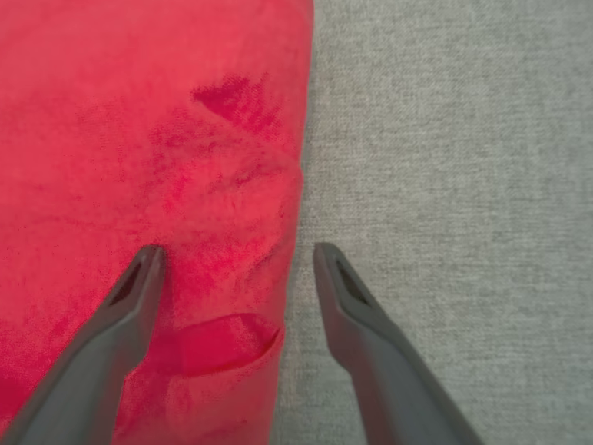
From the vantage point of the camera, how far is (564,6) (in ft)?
0.47

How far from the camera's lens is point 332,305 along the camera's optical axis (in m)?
0.09

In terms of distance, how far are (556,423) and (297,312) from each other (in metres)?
0.08

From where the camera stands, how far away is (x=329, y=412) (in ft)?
0.41

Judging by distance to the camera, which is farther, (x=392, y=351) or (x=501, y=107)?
(x=501, y=107)

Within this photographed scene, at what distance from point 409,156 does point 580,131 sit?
5.3 centimetres

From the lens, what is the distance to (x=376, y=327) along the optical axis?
8.0 cm

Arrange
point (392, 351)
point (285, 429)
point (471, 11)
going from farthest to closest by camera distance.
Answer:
point (471, 11), point (285, 429), point (392, 351)

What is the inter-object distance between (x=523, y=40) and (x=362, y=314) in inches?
4.60

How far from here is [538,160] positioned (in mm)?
134

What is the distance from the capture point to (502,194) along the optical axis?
132mm

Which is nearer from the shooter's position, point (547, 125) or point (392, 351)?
point (392, 351)

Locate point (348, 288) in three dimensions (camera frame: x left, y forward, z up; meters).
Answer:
(-0.012, 0.094, -0.016)

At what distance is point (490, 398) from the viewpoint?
0.12 m

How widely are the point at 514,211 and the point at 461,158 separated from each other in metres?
0.02

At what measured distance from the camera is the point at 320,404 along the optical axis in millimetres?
123

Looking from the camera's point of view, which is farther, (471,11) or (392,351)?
(471,11)

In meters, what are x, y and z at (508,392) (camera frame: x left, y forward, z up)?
(-0.063, 0.125, -0.051)

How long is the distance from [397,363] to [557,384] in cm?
8.2

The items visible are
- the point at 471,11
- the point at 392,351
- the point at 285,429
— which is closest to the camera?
the point at 392,351

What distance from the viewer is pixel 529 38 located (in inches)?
5.55

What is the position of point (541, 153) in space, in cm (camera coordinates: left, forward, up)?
(-7.7, 13.4, 2.2)

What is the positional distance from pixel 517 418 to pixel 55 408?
0.419 ft
